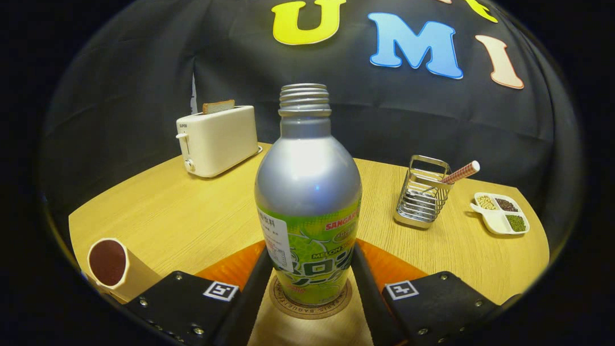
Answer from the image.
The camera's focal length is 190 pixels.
[request] distance from the white toaster near <217, 139> to the wooden table near <185, 218>? Measure in centimetres. Use a full sentence.
[reply] The actual distance between the white toaster near <217, 139> and the wooden table near <185, 218> is close to 22.1 centimetres.
[request] the white toaster near <217, 139> further from lens than the wooden table near <185, 218>
(yes/no)
[reply] yes
[request] is the point at <386, 284> closer than 3.1 centimetres to the camera
(yes/no)
[reply] no
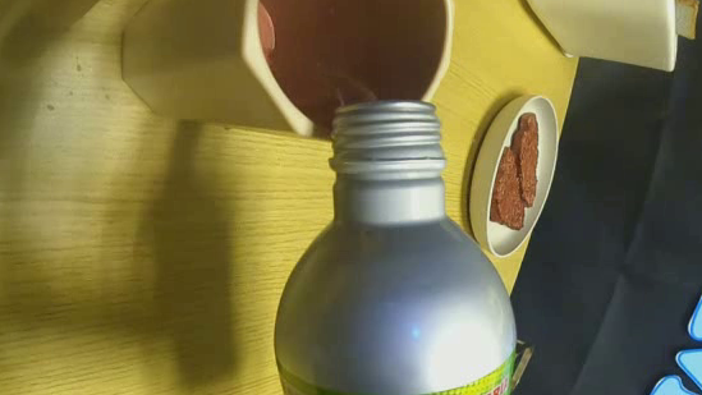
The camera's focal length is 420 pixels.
[request] distance from the point at <679, 281> to the bottle near <394, 350>? Measure in centimetres. Use a full sentence.
[reply] The actual distance between the point at <679, 281> and the bottle near <394, 350> is close to 70.8 centimetres.
[request] the bottle near <394, 350> further from lens than the point at <476, 203>
(yes/no)
[reply] no
[request] is the point at <73, 353> closer than 40 centimetres to the camera
(yes/no)
[reply] yes
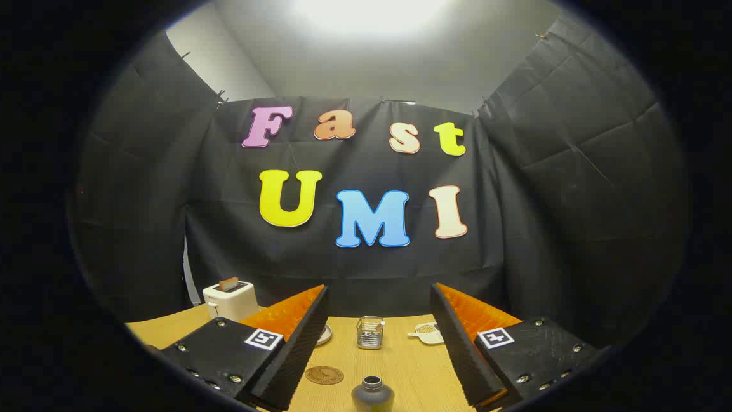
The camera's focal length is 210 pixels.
[request] distance from the point at <456, 145> to the white toaster near <230, 299>? Measure in centimetres. Use a full sentence.
[reply] The actual distance between the point at <456, 145> and the white toaster near <230, 299> is close to 129.3 centimetres.
[request] the small white dish near <426, 331> further from lens than the point at <456, 145>
(yes/no)
[reply] no
[request] is the white toaster near <230, 299> closer than 30 centimetres to the camera
(yes/no)
[reply] no
